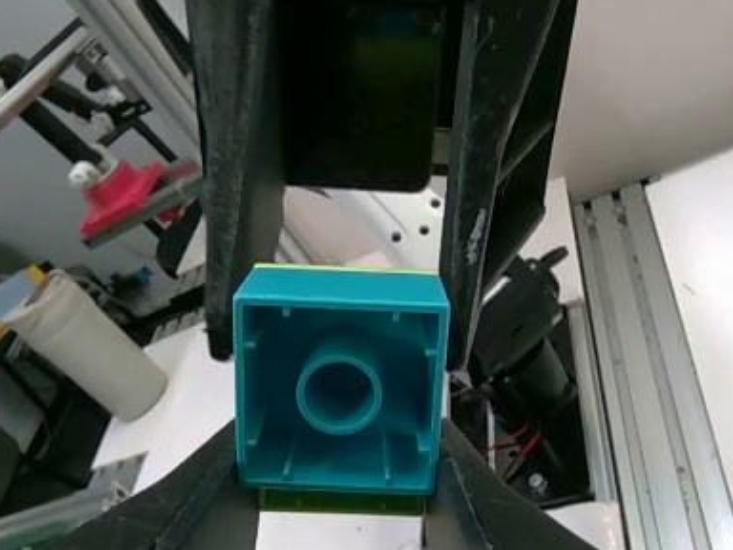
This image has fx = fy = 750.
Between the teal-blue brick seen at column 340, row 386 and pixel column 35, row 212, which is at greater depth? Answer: Pixel column 35, row 212
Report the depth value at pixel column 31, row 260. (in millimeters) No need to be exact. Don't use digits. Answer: Two thousand eight hundred seventy-six millimetres
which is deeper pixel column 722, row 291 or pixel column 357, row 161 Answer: Pixel column 722, row 291
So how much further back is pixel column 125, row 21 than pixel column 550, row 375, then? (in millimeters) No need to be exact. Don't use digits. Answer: One hundred fifty-three millimetres
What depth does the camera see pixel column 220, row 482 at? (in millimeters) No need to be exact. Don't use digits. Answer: One hundred six millimetres
